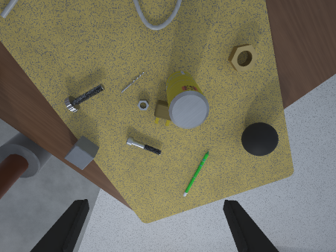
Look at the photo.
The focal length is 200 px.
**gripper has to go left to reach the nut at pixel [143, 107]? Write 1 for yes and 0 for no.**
1

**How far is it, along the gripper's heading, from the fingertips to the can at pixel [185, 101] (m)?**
It's 0.151m.

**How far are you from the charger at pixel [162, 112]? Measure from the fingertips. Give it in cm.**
The fingertips are 26.4cm from the charger at pixel [162, 112].

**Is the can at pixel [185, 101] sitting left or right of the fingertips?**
Pretty sure it's right.

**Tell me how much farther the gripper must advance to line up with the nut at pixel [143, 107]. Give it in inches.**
11.1in more.

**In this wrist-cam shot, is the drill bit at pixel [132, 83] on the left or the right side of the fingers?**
Going by the photo, left.

